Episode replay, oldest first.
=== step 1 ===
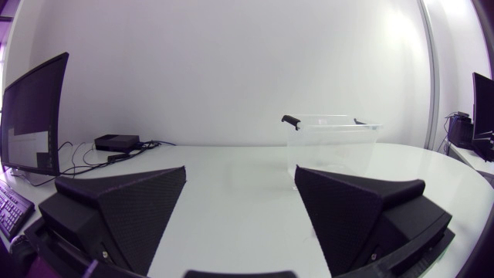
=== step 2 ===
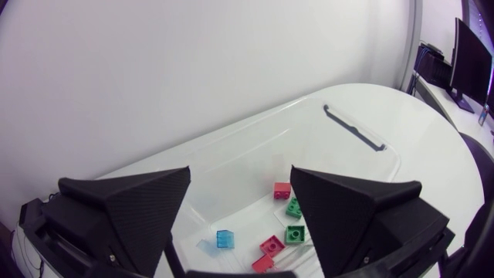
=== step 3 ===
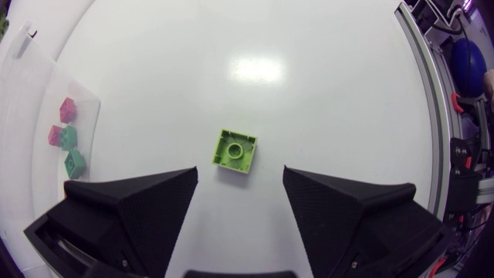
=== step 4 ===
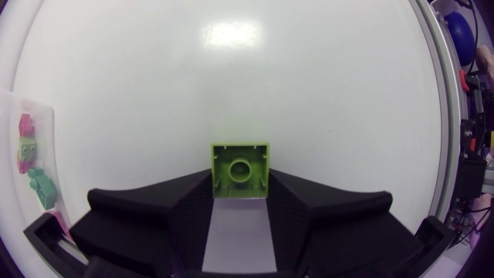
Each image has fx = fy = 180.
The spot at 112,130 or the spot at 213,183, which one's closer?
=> the spot at 213,183
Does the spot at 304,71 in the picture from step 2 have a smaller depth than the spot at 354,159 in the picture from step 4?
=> no
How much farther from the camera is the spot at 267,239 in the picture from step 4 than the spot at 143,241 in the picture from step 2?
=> 6.4 centimetres
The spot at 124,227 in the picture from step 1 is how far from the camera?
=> 4.5 centimetres
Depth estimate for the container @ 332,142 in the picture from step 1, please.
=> 38.4 centimetres
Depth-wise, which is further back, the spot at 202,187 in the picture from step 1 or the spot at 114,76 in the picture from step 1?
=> the spot at 114,76 in the picture from step 1
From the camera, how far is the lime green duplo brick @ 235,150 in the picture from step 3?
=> 15.2 centimetres
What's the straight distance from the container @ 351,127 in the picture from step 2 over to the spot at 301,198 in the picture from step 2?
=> 20.2 centimetres
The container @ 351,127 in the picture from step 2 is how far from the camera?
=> 23.0 centimetres
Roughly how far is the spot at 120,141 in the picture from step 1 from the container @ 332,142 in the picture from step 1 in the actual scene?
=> 82.8 centimetres
